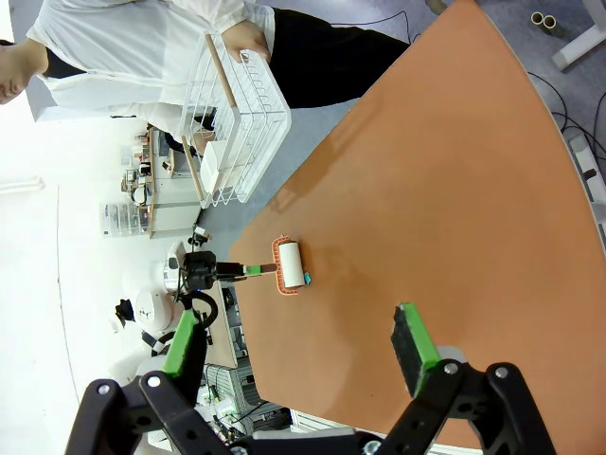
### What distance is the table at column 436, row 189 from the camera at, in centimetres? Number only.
45.5

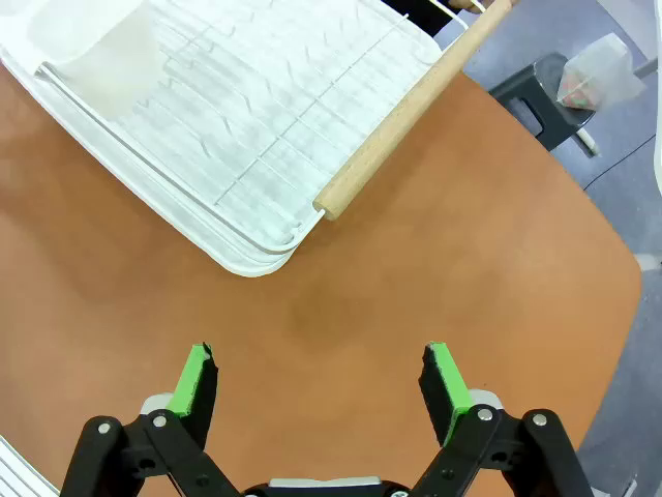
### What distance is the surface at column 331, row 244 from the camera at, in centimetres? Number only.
30.7

